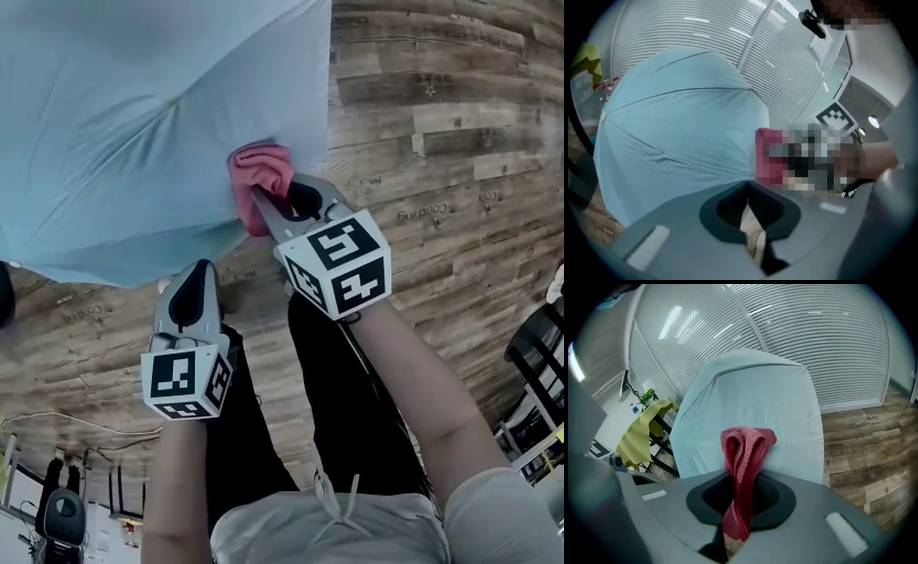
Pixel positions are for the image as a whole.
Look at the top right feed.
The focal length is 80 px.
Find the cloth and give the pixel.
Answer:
(766,156)

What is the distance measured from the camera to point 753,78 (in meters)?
0.611

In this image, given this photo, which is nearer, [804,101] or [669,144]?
[669,144]

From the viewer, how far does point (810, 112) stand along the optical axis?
115.9 cm

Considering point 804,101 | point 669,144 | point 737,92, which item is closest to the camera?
point 669,144

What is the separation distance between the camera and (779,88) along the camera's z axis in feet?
2.438

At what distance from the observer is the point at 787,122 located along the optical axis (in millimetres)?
1199

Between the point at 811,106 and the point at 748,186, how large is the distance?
158.0cm

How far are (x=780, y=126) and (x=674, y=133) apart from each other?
1.325m

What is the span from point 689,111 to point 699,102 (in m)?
0.027

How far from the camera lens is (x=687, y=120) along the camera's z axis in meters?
0.122

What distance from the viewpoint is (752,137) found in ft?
0.651

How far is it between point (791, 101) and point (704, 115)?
1.125m

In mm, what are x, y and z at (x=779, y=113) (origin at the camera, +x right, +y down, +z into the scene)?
(486, -340, 1018)

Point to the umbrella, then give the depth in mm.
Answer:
[677, 126], 113 mm

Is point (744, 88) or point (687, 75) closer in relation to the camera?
point (687, 75)

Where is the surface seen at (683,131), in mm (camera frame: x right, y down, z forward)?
(-97, -13, 116)

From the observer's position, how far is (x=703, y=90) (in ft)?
0.485

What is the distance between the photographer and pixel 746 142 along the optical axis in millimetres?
183
